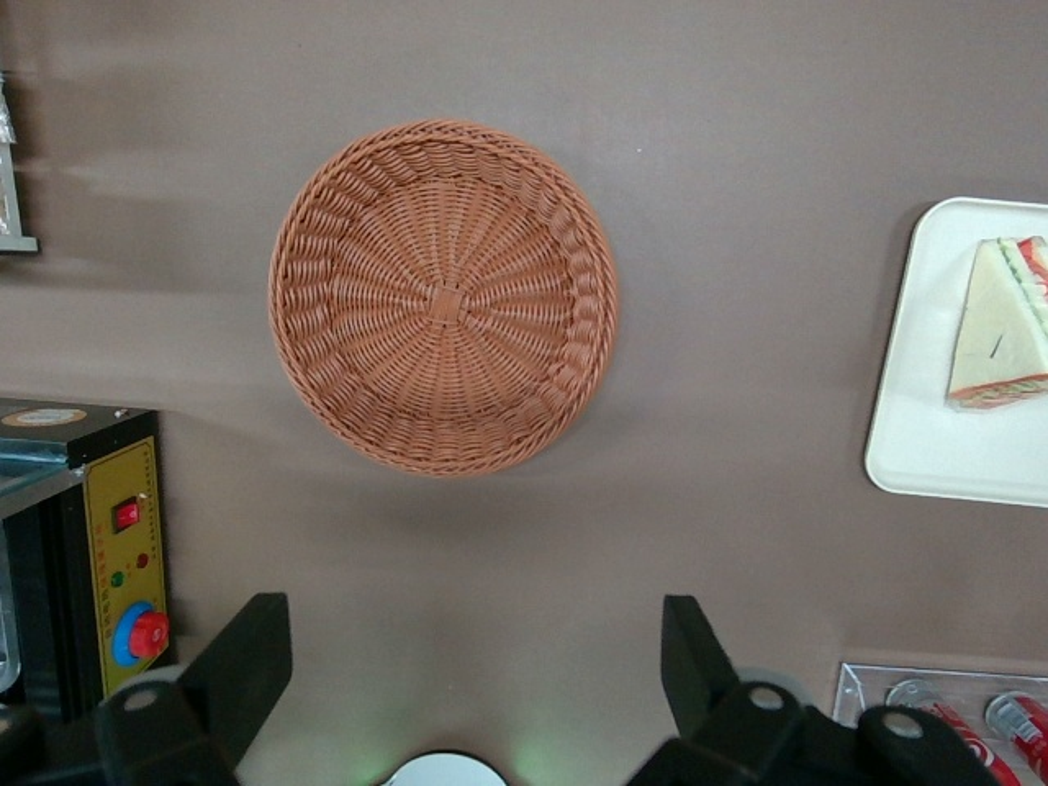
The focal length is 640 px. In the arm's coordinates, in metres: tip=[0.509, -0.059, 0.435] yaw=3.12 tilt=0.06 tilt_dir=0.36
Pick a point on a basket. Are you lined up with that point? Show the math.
Basket: at (442, 295)
Going straight down, the gripper lands at: (539, 371)
Offset right in the picture ≈ -0.086 m
Offset up in the picture ≈ 0.069 m
Picture right, in the arm's axes = (cos(yaw), sin(yaw)) = (cos(3.12), sin(3.12)) = (-1.000, 0.022)
Picture up, in the arm's axes = (-sin(yaw), cos(yaw)) = (-0.022, -1.000)
Move = offset right × picture right + offset up × picture up = -0.086 × (-1.000, 0.022) + 0.069 × (-0.022, -1.000) = (0.084, -0.071) m
New position = tip + move = (0.509, -0.059) + (0.084, -0.071) = (0.593, -0.130) m
Length of the move = √(0.084² + (-0.071)²) = 0.110 m
Lined up (within 0.02 m)? 0.110 ≥ 0.02, so no
